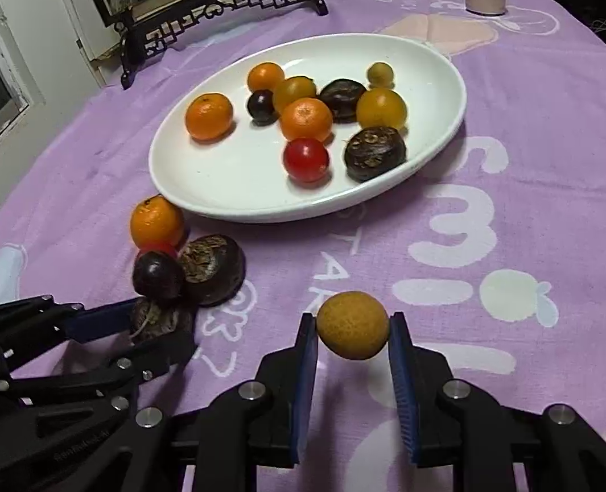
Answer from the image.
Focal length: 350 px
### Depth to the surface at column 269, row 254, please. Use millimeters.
Depth: 211 millimeters.

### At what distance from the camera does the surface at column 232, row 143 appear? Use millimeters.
About 284 millimeters from the camera.

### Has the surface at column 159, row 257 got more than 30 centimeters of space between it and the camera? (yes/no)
no

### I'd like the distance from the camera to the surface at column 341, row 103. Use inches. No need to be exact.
About 10 inches.

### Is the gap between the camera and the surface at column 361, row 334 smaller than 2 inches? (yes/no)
no

